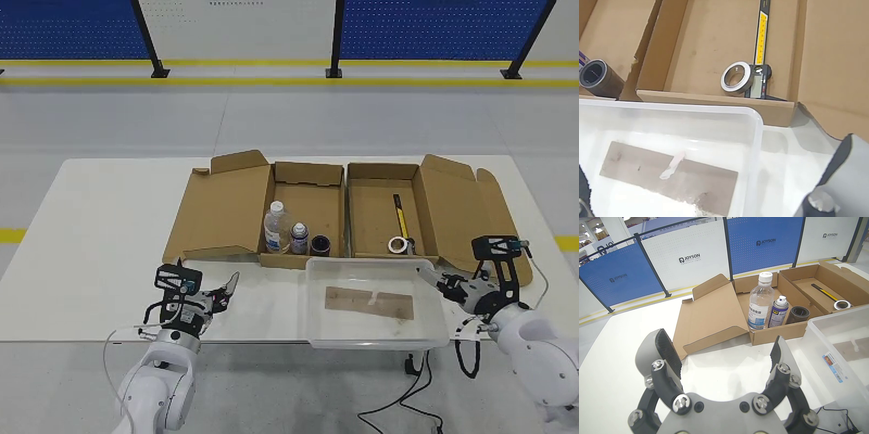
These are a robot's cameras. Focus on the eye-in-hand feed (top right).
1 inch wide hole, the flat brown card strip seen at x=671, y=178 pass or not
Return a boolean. False
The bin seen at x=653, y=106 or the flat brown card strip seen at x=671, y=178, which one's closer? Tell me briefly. The closer one is the bin.
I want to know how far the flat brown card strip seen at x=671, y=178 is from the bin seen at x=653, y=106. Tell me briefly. I'd say 4.4 inches.
